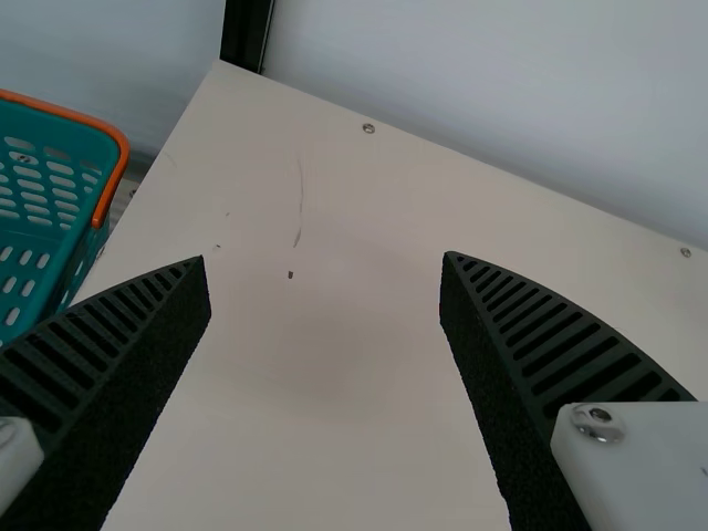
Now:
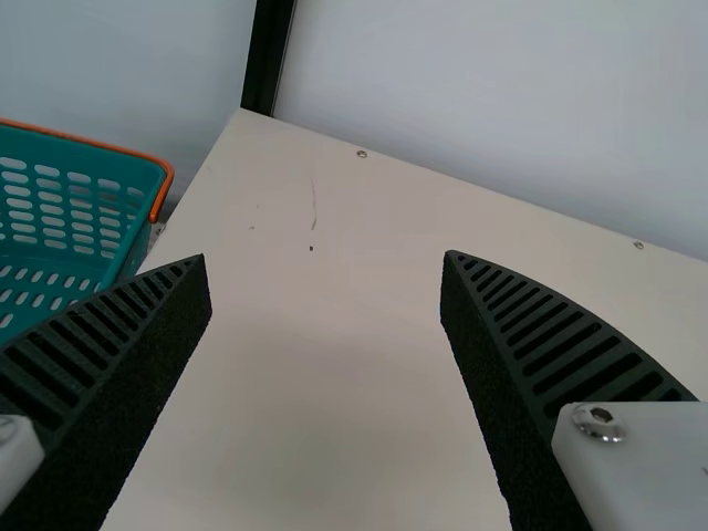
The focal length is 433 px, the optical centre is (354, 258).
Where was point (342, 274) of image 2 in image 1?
[326, 308]
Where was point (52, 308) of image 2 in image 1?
[5, 290]
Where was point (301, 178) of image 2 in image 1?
[288, 165]
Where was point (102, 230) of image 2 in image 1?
[57, 202]
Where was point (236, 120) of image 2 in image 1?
[213, 77]
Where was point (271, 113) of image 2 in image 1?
[260, 64]
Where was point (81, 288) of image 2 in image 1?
[39, 265]
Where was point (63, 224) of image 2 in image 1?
[11, 192]
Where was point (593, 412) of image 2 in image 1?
on the gripper
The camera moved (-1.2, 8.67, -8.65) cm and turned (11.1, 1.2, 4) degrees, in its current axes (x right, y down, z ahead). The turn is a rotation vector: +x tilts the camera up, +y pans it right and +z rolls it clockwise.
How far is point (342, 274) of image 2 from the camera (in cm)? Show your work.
In image 1: (326, 308)
Lens distortion: small
With the camera's turn undone = (326, 308) rotated by (-11.1, -1.2, -4) degrees = (322, 398)
Disparity in y = 398 - 274 = 124 px
Pixels from centre = 398 - 258 = 140 px
Depth = (focal length · move down - pixels from centre · move ahead) / disparity = (433 · 8.67 - 140 · (-8.65)) / 124 = (3754.11 - (-1211)) / 124 = 4965.11 / 124 = 40.0 cm
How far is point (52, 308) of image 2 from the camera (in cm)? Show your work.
In image 1: (5, 290)
Lens distortion: small
With the camera's turn undone = (5, 290) rotated by (-11.1, -1.2, -4) degrees = (-18, 405)
Disparity in y = 405 - 308 = 97 px
Pixels from centre = 405 - 258 = 147 px
Depth = (focal length · move down - pixels from centre · move ahead) / disparity = (433 · 8.67 - 147 · (-8.65)) / 97 = (3754.11 - (-1271.55)) / 97 = 5025.66 / 97 = 51.8 cm
